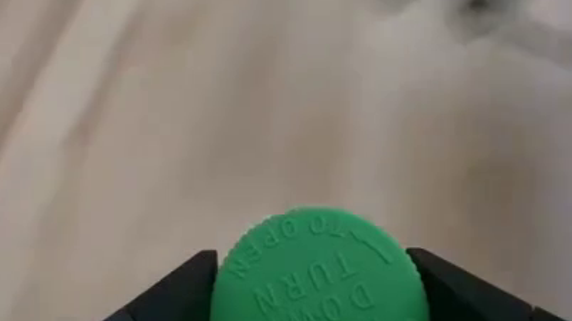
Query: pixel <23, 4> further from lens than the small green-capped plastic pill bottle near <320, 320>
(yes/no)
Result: Yes
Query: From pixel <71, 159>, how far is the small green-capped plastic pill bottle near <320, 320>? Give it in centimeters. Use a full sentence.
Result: Measured in 3D, the distance from pixel <71, 159> to the small green-capped plastic pill bottle near <320, 320> is 25.6 centimeters.
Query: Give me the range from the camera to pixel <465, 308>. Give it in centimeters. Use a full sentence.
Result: Looking through the camera, pixel <465, 308> is about 7.6 centimeters away.
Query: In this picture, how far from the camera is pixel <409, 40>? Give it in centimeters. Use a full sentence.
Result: The camera is separated from pixel <409, 40> by 43.0 centimeters.
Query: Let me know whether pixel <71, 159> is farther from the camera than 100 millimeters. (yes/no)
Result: Yes
